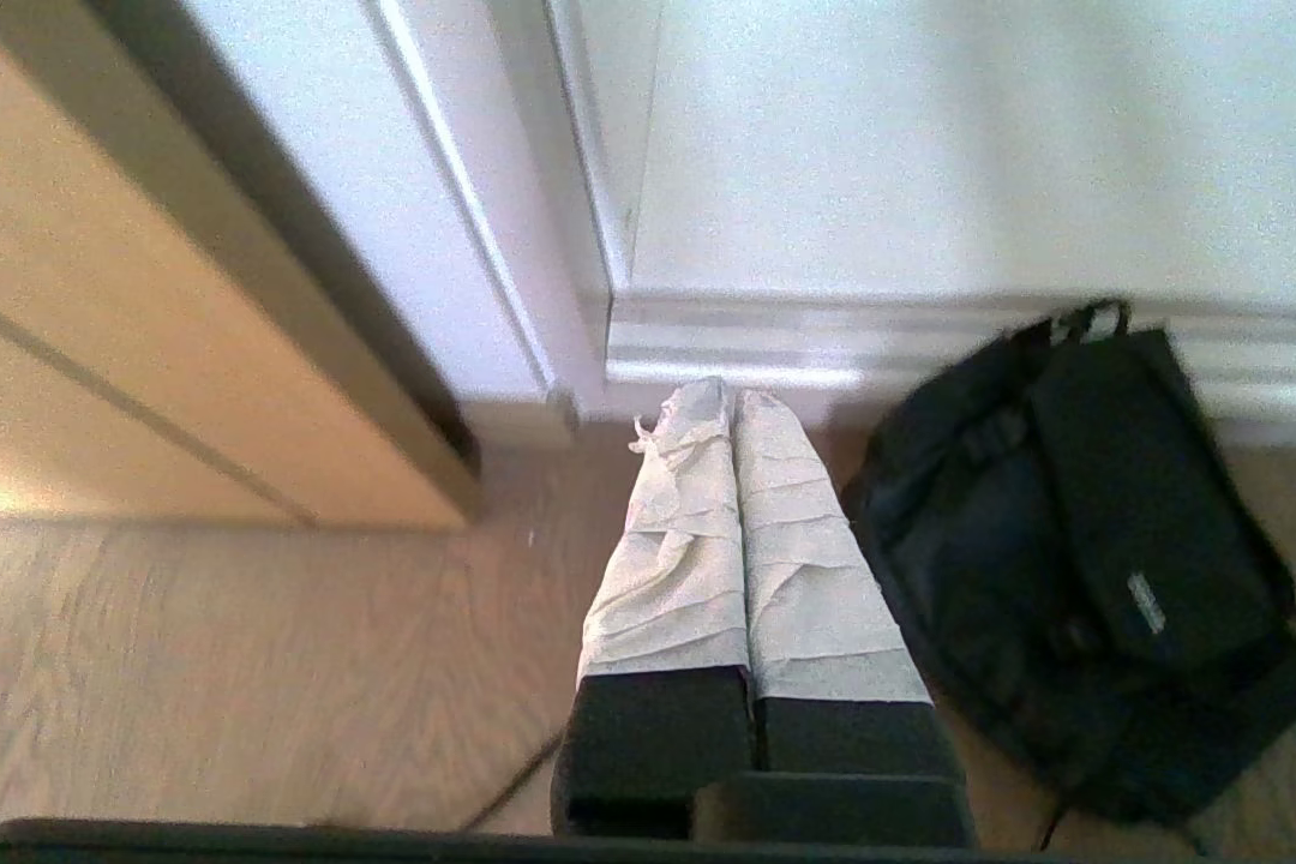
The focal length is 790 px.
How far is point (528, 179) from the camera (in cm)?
46.6
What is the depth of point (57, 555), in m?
0.739
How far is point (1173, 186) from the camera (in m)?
0.718
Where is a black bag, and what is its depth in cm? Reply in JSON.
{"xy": [1113, 637], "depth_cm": 58.2}
